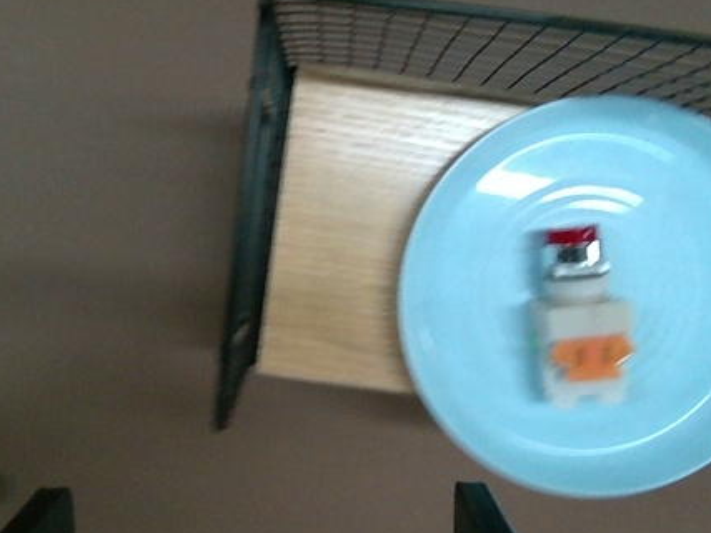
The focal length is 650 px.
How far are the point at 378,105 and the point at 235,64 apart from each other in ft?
0.65

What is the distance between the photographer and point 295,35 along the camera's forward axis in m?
0.27

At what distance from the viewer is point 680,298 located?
307mm

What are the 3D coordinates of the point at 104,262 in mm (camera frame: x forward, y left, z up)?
(461, 185, 3)

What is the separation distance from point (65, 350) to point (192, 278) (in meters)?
0.11

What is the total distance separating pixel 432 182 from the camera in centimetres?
29.7

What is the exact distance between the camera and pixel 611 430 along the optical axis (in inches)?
12.27

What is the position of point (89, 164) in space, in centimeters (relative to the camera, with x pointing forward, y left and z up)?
(45.3, 19.3, 7.4)

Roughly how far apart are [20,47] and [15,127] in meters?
0.06

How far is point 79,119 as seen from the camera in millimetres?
449

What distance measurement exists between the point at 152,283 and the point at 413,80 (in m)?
0.26

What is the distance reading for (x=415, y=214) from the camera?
298 millimetres

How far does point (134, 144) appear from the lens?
0.45 metres

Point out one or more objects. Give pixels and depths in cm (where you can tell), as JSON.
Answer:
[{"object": "black wire basket", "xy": [250, 214]}, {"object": "pale blue plate", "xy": [703, 207], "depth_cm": 30.1}, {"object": "red button", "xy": [573, 235], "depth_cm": 29.9}]

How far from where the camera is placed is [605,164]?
0.978 ft

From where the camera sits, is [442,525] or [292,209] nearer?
[292,209]

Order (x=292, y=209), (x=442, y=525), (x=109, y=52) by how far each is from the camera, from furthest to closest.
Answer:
1. (x=442, y=525)
2. (x=109, y=52)
3. (x=292, y=209)
